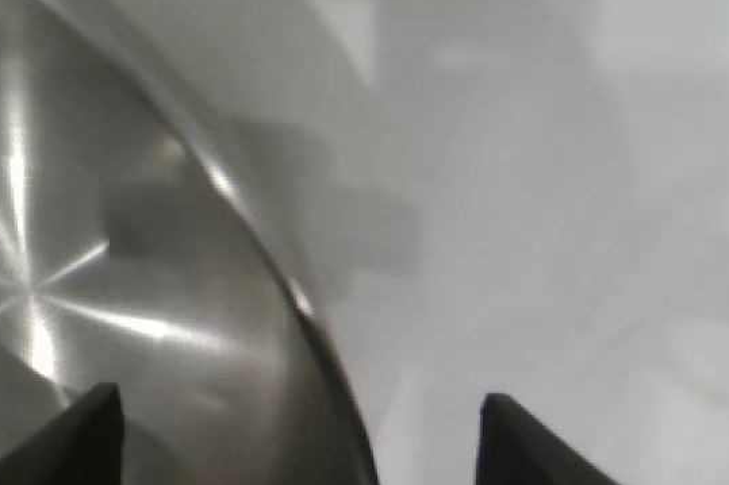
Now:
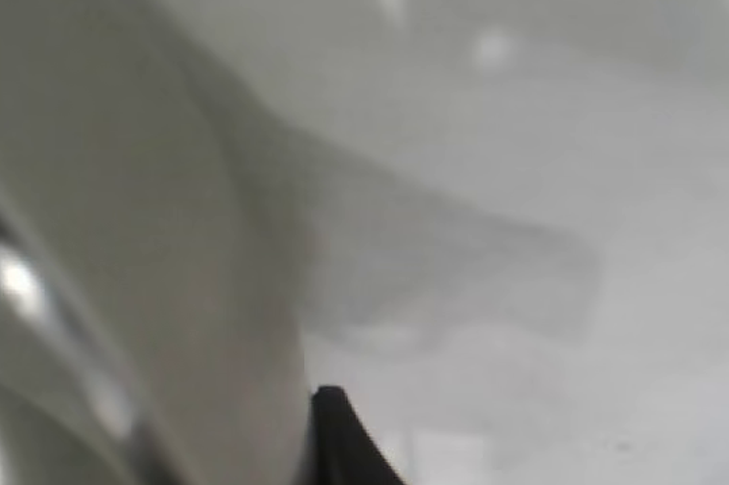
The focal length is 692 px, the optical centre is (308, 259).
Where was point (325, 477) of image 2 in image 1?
on the gripper
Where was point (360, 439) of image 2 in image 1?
on the gripper
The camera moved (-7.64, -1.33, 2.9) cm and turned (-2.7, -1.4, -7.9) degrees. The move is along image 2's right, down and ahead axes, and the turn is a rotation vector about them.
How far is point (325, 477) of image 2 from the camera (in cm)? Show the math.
Match in image 1: it moves with the camera, so can't triangulate
Depth ≈ 9.3 cm
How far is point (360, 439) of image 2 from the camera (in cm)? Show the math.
Match in image 1: it moves with the camera, so can't triangulate
Depth ≈ 10.2 cm
